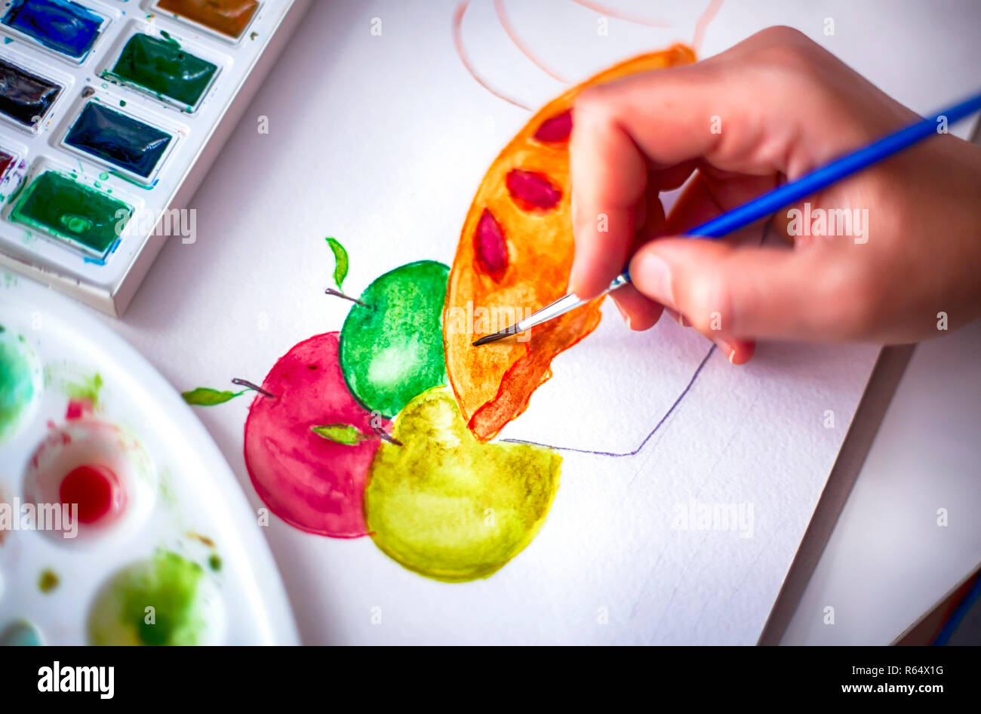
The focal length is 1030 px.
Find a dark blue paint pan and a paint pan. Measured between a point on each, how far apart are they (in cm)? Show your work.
Dark blue paint pan: pixel (120, 141), depth ≈ 23.6 cm
Paint pan: pixel (72, 213), depth ≈ 23.1 cm
Offset in the image plane ≈ 1.9 cm
Depth offset = 23.6 - 23.1 = 0.5 cm
Total distance = √(offset in the image plane² + depth offset²) = √(1.9² + 0.5²) = 2.0 cm
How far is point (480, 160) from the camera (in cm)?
24.9
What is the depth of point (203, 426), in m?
0.230
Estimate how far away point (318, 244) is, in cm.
24.2
